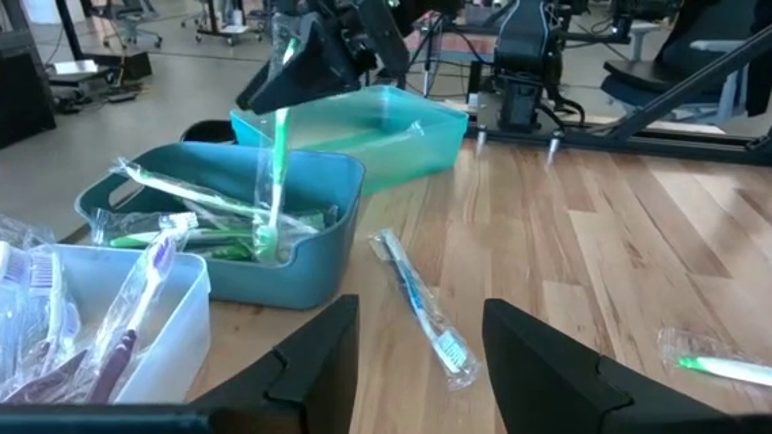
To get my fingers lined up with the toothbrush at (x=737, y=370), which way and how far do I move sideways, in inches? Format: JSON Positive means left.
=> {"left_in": -9}
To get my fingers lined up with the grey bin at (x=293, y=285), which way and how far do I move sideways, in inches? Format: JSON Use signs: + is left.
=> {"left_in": 3}
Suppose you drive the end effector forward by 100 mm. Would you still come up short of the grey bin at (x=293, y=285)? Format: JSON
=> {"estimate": true}
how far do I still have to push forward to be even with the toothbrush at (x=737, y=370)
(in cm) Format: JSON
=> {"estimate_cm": 16}
